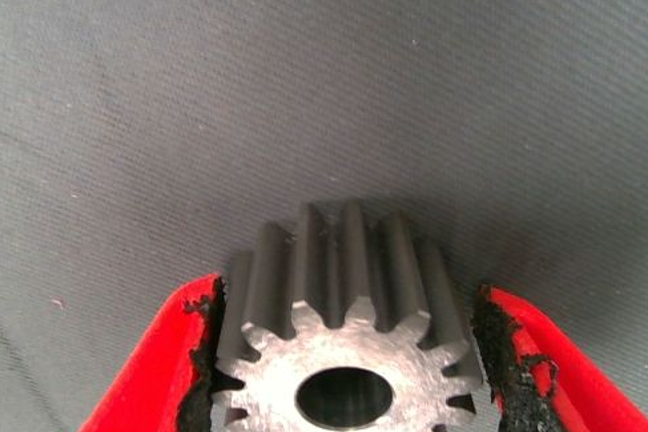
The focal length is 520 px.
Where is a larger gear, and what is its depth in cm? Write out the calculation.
Pixel: (345, 340)
Endpoints: (222, 331), (470, 345)
Apparent size = sqrt((470 - 222)^2 + (345 - 331)^2) = 248 px
Real size ≈ 3.6 cm
Distance = focal length * real size / apparent size = 520 * 3.6 / 248 = 7.5 cm
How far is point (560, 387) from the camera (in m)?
0.068
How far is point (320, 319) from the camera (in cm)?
7.1
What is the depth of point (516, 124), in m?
0.084
